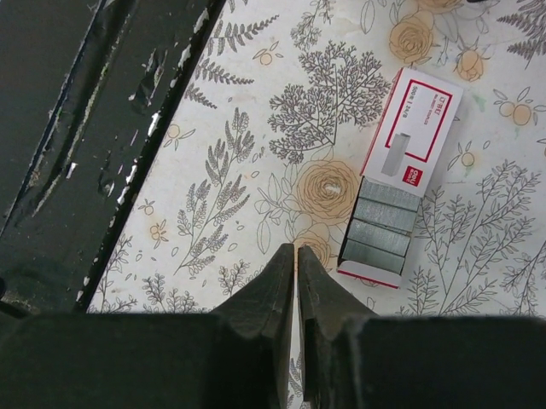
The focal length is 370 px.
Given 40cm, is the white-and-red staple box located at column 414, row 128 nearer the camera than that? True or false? true
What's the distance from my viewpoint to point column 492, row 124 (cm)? Roughly 21.8cm.
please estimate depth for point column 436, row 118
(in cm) 20.9cm or so.
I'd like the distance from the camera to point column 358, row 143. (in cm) Its depth is about 22.5cm.
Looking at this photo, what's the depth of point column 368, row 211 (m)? Estimated at 0.216m.
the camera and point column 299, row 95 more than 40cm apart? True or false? false
